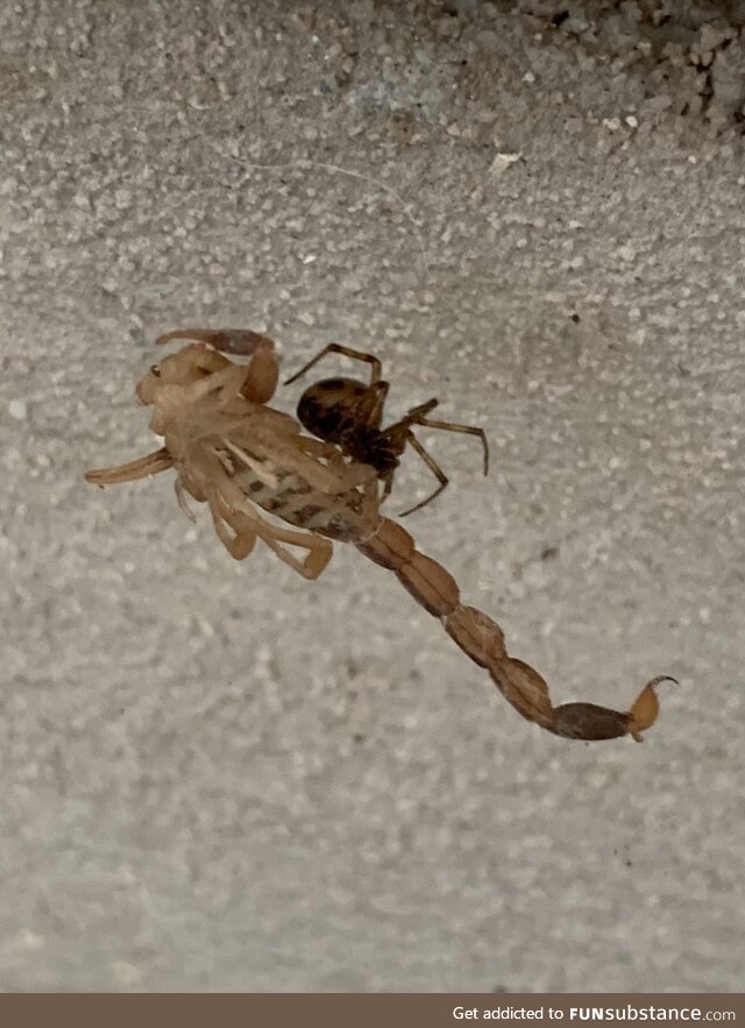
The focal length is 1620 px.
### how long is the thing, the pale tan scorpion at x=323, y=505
about 0.045 meters

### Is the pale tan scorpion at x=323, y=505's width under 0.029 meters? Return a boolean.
true

